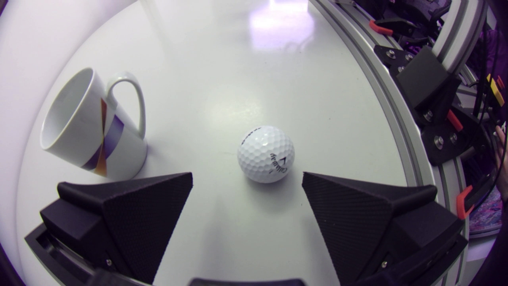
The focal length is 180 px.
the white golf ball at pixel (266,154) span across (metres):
0.04
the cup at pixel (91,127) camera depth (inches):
4
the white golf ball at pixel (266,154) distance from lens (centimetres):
12
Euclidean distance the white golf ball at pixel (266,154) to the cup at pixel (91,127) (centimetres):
13
